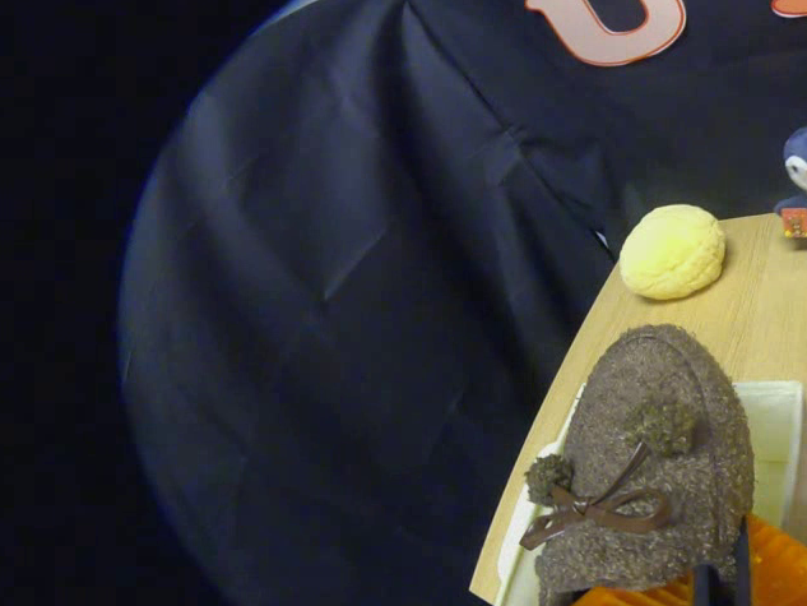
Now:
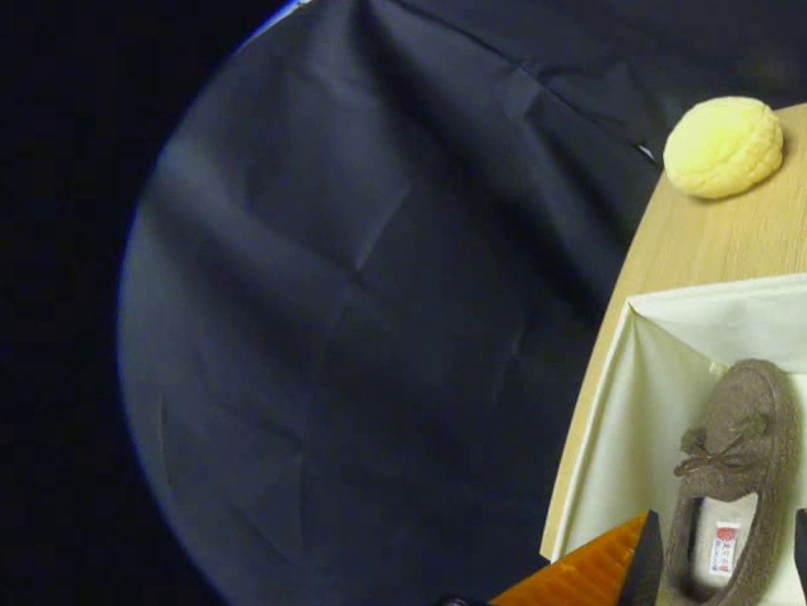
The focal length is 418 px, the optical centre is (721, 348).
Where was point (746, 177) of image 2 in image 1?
[688, 285]
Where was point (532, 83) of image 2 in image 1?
[514, 151]
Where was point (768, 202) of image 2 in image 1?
[703, 309]
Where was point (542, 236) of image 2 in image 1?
[493, 303]
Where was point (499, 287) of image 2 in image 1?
[447, 345]
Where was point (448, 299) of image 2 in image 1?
[400, 347]
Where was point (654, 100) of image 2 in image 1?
[618, 191]
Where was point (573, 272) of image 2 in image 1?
[515, 341]
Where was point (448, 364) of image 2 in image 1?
[390, 408]
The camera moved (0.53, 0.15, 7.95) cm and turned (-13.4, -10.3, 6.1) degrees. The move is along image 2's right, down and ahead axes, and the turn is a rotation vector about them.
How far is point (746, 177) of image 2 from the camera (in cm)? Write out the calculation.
Match in image 1: (688, 285)
Lens distortion: too large to triangulate
Depth by eye ~ 48.8 cm
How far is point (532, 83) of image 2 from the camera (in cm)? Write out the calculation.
Match in image 1: (514, 151)
Lens distortion: too large to triangulate
Depth by eye ~ 67.7 cm
